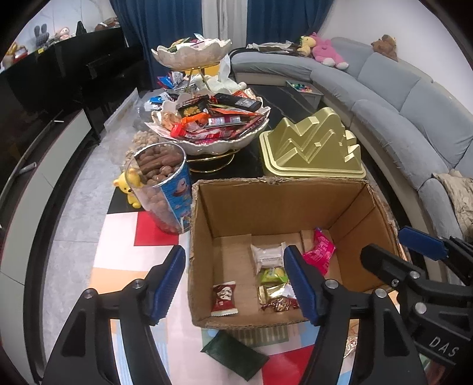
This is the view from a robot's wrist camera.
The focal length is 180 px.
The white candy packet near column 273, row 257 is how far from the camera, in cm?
26.8

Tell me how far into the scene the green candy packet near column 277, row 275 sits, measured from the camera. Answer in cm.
26.5

